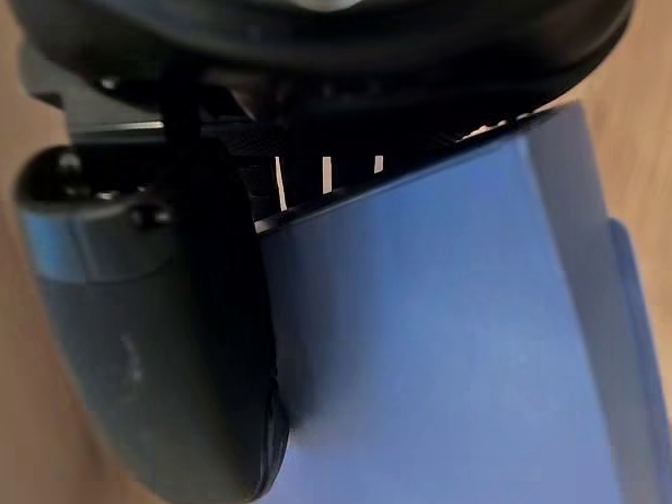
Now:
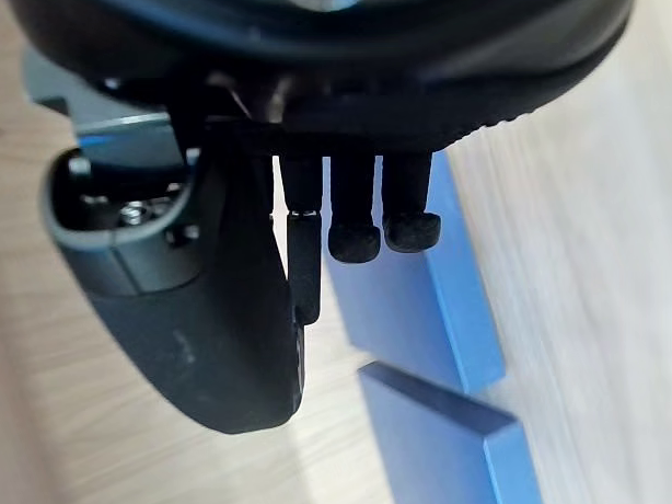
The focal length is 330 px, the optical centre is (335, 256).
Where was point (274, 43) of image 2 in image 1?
on the gripper
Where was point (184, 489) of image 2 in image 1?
hidden
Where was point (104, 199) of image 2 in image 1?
on the gripper
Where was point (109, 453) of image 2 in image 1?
hidden
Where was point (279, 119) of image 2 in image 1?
on the gripper
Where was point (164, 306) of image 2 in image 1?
on the gripper
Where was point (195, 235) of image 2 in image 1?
on the gripper
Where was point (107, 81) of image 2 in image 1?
on the gripper
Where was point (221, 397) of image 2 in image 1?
on the gripper
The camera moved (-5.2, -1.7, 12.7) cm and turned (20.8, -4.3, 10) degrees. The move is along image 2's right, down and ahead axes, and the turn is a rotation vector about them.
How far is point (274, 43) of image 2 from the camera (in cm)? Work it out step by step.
In image 1: it moves with the camera, so can't triangulate
Depth by eye ≈ 4.0 cm
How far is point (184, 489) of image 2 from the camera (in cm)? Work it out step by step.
In image 1: hidden, so can't triangulate
Depth by eye ≈ 37.4 cm
